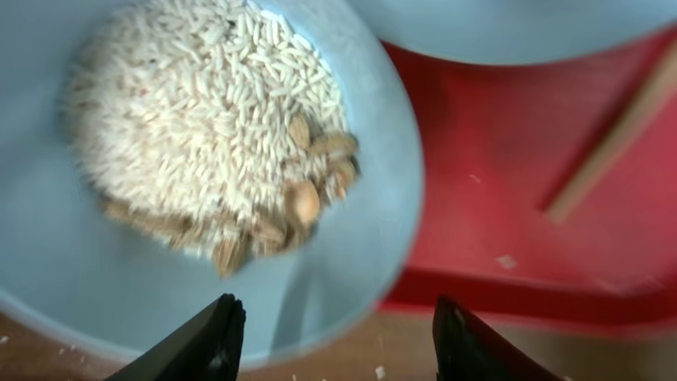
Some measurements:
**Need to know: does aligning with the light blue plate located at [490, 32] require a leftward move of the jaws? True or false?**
False

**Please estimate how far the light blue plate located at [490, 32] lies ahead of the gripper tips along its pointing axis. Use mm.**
51 mm

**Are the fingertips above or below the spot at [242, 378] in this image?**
Above

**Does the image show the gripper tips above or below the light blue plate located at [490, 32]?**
Below

